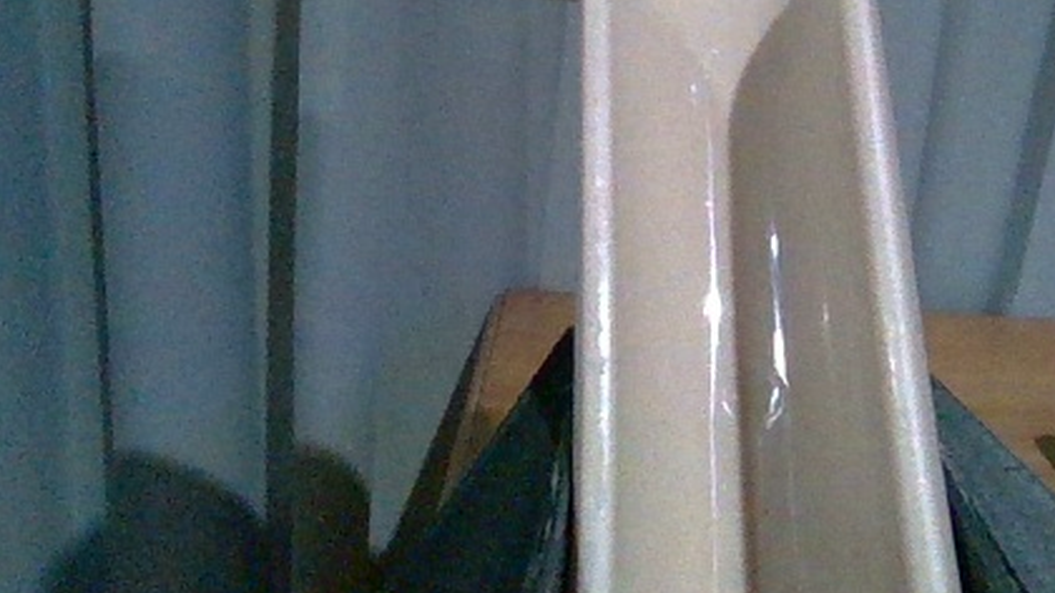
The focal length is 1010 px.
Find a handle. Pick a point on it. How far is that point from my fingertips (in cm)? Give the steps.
Where the fingertips would meet: pixel (726, 363), depth ≈ 10.2 cm
Handle: pixel (767, 551), depth ≈ 8.8 cm
Forward = object depth − fingertip depth = 8.8 − 10.2 = -1.4 cm
Right of the fingertips ≈ 0.2 cm
Down from the fingertips ≈ 1.4 cm
Straight-line distance = √(forward² + right² + down²) = √((-1.4)² + 0.2² + 1.4²) = 2.0 cm
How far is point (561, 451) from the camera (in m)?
0.083
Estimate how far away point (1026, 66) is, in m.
0.782
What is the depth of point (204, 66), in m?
0.657
